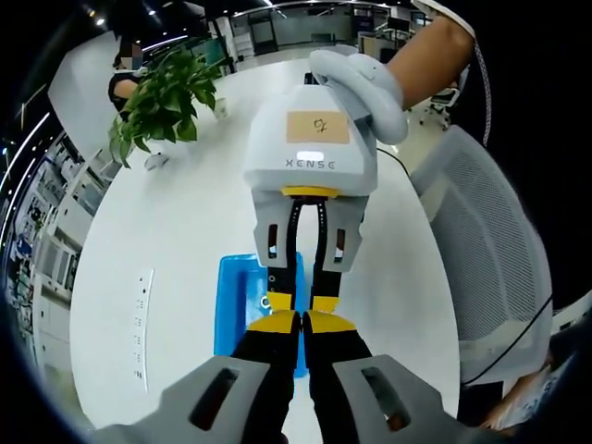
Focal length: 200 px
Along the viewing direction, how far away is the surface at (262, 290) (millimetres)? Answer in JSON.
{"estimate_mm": 287}
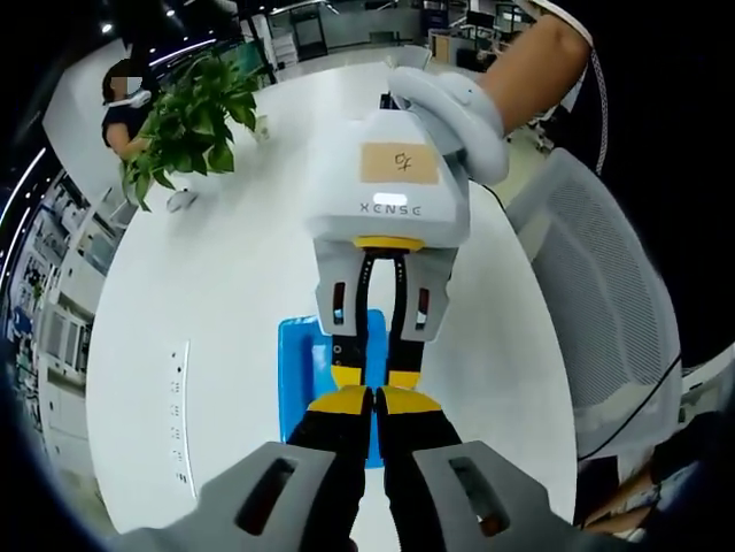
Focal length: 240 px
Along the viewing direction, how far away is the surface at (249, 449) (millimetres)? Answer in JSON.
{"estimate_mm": 232}
